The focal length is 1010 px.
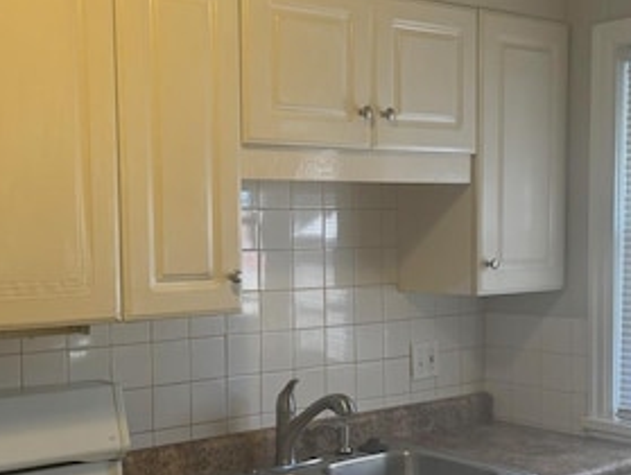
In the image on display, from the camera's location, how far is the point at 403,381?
2994mm

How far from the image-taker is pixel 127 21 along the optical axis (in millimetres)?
2065

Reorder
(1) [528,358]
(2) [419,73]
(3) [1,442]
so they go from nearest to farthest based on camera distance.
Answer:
1. (3) [1,442]
2. (2) [419,73]
3. (1) [528,358]

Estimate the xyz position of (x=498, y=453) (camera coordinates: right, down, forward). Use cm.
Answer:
(50, 59, 274)

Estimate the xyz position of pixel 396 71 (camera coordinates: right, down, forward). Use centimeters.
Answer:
(20, -41, 254)

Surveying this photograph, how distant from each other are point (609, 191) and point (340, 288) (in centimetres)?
81

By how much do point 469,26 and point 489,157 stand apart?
349 mm

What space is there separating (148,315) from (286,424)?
62 cm

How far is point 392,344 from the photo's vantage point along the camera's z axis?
2.97 metres

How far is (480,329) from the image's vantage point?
3208mm

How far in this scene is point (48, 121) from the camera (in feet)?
6.41

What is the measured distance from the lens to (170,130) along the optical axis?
2.12m

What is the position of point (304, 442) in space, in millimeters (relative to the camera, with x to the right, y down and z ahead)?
(-31, 555, 2700)

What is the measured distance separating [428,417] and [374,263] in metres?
0.50

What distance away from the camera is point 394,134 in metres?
2.53

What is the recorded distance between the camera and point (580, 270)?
9.69 feet

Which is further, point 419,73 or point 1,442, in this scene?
point 419,73

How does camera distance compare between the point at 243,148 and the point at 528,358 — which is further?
the point at 528,358

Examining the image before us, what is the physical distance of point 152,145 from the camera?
2.10 metres

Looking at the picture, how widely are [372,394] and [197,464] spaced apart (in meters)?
0.63

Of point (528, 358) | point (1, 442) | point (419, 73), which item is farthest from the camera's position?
point (528, 358)

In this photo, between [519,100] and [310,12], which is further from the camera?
[519,100]

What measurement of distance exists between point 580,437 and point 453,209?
0.77 m
